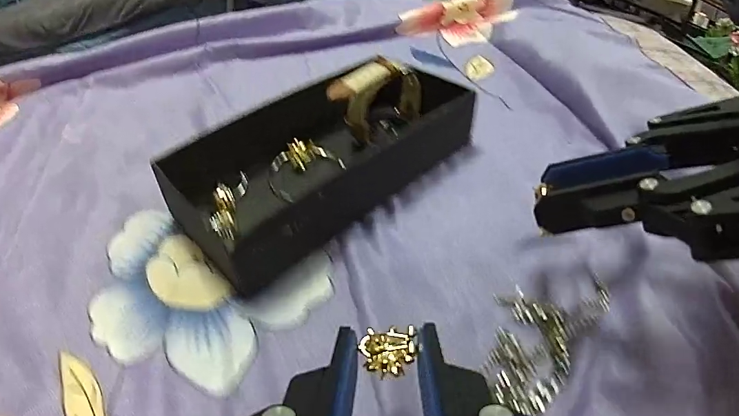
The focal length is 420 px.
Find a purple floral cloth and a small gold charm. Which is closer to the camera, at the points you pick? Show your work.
Purple floral cloth: pixel (114, 321), depth ≈ 18.2 cm
Small gold charm: pixel (387, 352), depth ≈ 12.9 cm
Compare the depths: 12.9 < 18.2
Closer: small gold charm
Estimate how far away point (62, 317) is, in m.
0.177
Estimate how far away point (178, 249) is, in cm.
22.4
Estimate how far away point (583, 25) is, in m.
0.382
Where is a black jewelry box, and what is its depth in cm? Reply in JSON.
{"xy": [279, 231], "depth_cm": 19.3}
